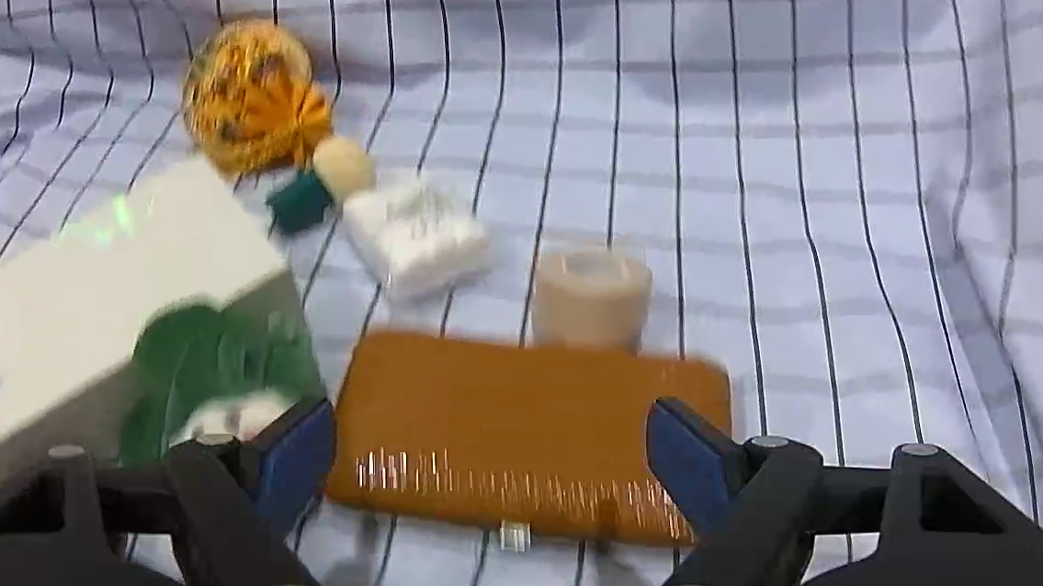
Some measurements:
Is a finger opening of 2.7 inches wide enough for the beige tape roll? yep
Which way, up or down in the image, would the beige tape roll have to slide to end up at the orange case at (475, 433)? down
